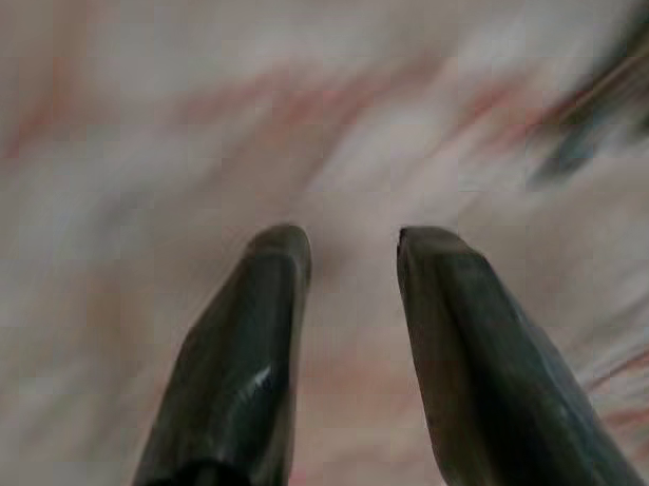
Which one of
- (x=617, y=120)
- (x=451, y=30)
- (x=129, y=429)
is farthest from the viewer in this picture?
(x=129, y=429)

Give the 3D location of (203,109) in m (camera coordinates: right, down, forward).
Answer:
(-0.027, -0.030, 0.093)

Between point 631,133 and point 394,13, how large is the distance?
0.272 ft

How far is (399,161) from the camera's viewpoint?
111 millimetres

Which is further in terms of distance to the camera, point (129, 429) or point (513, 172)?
point (129, 429)

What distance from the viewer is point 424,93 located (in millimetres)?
103

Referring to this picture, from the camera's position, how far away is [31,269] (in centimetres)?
10.6

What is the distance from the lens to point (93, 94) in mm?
86

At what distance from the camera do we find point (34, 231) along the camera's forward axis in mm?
101

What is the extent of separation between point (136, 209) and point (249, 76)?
0.042 m

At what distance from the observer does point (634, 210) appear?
0.144 metres

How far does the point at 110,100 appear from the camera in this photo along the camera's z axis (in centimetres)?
8.8

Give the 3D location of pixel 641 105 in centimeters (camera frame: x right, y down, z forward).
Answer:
(8.8, -3.8, 11.8)

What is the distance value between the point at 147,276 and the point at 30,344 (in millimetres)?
41

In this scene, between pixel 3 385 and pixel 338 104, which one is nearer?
pixel 338 104

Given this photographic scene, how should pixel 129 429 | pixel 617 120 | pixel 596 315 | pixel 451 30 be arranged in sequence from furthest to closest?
1. pixel 596 315
2. pixel 129 429
3. pixel 617 120
4. pixel 451 30

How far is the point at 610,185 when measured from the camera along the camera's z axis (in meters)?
0.134

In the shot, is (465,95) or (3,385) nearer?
(465,95)

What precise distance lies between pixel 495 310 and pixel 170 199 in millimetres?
78

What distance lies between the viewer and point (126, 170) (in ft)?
0.318

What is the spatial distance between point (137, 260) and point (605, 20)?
131mm

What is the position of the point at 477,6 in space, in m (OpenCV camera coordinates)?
(0.034, -0.052, 0.093)
